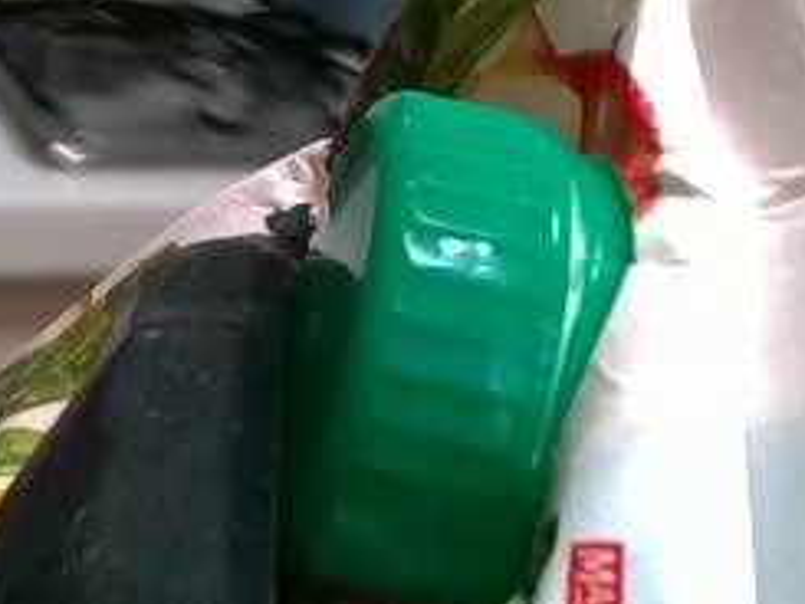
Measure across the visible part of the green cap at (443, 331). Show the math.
True size ~ 2.8 cm
Endpoints: (361, 589), (514, 114)
Size in pixels = sqrt((514 - 361)**2 + (589 - 114)**2) = 499 px
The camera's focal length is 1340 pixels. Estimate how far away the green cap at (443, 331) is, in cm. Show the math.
Distance = focal length * true size / size in pixels = 1340 * 2.8 / 499 = 7.5 cm
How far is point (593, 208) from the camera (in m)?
0.073
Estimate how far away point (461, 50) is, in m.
0.097
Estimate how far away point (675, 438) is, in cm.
6.4
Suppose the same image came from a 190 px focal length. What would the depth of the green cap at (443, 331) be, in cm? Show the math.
Distance = focal length * true size / size in pixels = 190 * 2.8 / 499 = 1.1 cm
